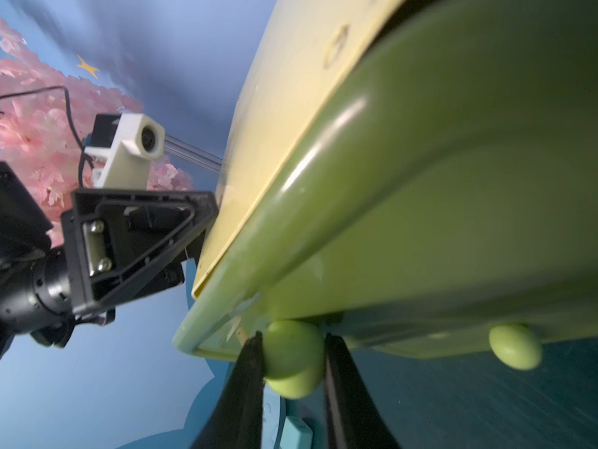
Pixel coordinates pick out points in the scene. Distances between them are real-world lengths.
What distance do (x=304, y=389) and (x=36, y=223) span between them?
233 millimetres

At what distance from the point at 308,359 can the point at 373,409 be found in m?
0.03

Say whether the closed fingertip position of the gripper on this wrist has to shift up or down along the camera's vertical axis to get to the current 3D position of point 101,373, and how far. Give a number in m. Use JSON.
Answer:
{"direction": "down", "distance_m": 0.306}

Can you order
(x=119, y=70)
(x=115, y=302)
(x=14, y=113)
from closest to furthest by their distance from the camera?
(x=115, y=302)
(x=14, y=113)
(x=119, y=70)

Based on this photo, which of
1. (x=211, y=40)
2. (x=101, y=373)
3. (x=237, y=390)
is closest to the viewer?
(x=237, y=390)

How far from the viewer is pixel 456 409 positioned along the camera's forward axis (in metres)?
0.21

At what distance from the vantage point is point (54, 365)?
0.57m

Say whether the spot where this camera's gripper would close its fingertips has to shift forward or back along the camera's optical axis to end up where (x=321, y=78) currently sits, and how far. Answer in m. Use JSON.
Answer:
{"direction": "back", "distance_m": 0.040}

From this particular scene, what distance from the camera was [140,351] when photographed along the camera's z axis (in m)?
0.67

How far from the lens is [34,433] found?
1.784 feet

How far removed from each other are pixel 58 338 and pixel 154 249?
16.4cm

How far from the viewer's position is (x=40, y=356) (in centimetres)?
56.4

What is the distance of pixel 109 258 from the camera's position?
13.8cm

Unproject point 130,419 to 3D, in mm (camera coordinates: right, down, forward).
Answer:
(-441, 472, 636)

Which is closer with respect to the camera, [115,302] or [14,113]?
[115,302]

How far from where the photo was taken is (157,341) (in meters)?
0.69

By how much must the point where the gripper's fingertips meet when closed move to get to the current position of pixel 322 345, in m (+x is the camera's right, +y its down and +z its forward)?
(0.011, -0.005, 0.003)

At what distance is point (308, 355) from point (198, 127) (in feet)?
2.11

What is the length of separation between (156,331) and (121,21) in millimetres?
677

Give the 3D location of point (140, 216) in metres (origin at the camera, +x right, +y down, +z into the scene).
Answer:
(-0.102, -0.005, 0.155)

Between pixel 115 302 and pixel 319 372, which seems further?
pixel 115 302

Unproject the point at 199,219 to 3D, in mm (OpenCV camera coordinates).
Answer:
(-60, -3, 148)

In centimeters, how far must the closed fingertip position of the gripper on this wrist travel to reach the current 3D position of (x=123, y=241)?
12.1

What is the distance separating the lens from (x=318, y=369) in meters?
0.09

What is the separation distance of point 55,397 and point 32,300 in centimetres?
63.9

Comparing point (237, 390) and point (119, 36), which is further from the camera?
point (119, 36)

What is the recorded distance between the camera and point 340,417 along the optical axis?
0.07 metres
